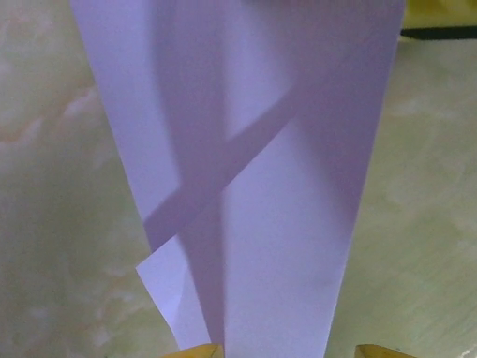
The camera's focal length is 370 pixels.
<question>Report the distance the paper seen at (243, 105) lies ahead of the fingertips along the gripper's heading.</question>
<answer>57 mm.</answer>
<question>what's the side-to-side gap from the fingers to the paper seen at (243, 105)</question>
<answer>Left: 16 mm.</answer>
